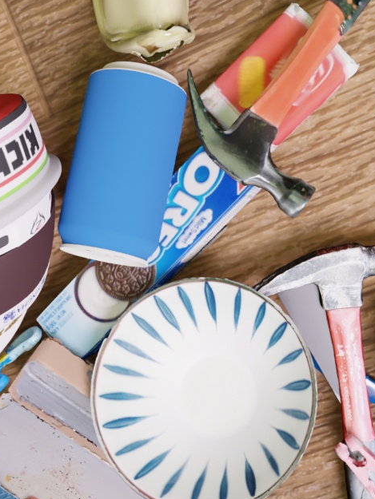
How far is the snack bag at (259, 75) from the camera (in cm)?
60.9
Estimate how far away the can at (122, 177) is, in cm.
57.0
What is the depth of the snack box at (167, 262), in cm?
63.3
